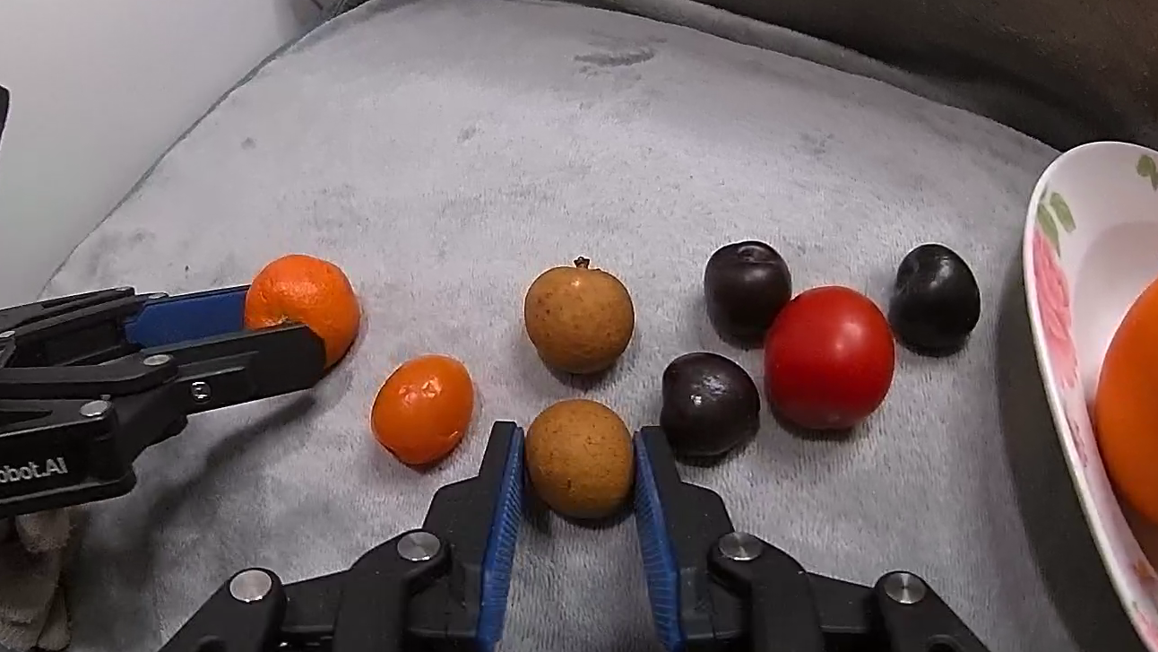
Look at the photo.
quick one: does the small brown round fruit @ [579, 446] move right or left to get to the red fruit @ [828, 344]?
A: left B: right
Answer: B: right
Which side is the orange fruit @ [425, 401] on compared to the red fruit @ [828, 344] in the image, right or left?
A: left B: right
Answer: A: left
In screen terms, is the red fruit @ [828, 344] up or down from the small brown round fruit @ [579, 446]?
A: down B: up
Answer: B: up
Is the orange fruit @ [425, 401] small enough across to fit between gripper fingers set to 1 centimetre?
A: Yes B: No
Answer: B: No
